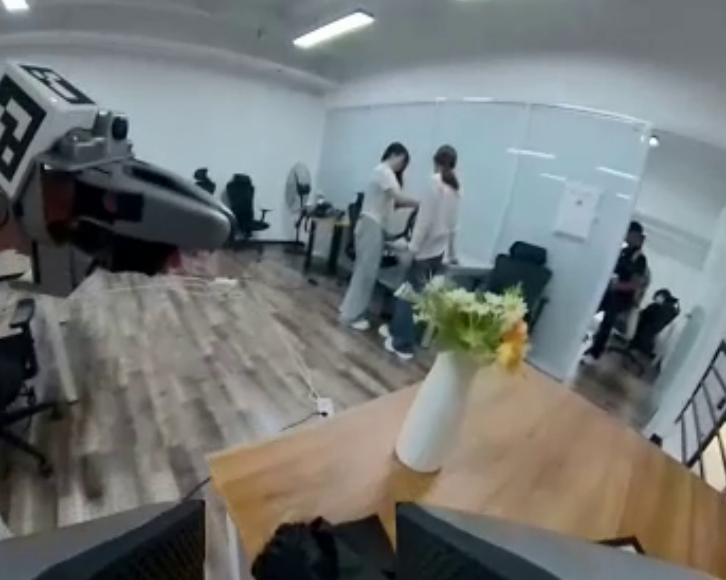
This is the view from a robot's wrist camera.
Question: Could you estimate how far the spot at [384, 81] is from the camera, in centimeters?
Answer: 411.2 cm

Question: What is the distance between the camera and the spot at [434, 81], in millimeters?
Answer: 3603 mm

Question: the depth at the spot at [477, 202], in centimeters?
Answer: 340.2 cm

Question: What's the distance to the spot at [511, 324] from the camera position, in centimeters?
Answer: 40.8 cm

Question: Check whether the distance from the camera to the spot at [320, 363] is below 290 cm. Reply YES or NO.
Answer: YES

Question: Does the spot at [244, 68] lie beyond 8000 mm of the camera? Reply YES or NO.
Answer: NO

